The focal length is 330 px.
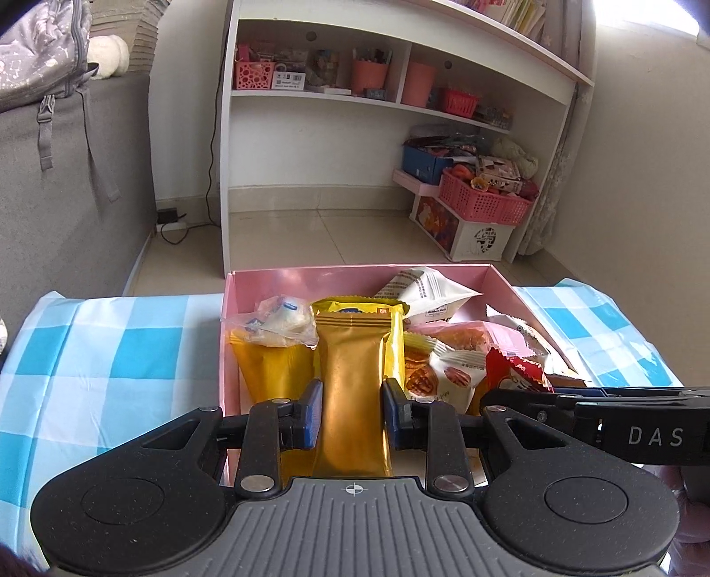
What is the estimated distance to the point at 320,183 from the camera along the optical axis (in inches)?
45.23

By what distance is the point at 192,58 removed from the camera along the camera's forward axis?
67.2cm

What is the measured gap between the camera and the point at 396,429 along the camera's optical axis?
0.322 feet

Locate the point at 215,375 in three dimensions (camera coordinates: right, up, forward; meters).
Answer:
(-0.101, -0.049, 0.220)

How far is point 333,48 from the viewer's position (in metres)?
0.787

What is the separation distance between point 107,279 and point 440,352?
25.16 inches

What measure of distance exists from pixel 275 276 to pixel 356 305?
8.9cm

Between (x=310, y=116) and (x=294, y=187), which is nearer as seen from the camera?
(x=310, y=116)

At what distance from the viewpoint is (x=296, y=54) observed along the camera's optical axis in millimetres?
720

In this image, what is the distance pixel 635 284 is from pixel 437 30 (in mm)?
882

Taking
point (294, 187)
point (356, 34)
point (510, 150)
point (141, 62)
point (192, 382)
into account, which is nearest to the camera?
point (192, 382)

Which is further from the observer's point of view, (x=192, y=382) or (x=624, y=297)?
(x=624, y=297)

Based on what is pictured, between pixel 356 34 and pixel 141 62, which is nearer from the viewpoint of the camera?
pixel 141 62

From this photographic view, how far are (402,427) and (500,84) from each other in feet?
4.373

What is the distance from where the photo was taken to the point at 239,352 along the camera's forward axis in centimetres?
20.1

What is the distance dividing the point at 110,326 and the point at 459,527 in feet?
0.960

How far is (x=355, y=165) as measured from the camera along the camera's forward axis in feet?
3.739

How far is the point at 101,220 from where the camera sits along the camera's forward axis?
476 mm

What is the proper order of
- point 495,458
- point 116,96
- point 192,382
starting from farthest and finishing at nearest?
point 116,96 > point 192,382 > point 495,458

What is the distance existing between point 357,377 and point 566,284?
18.51 inches

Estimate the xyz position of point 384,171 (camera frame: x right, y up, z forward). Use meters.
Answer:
(0.110, 0.518, 1.191)

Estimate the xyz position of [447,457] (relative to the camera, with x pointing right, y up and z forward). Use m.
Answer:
(0.021, -0.035, 0.070)

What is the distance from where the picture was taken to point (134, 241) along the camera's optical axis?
68.3cm
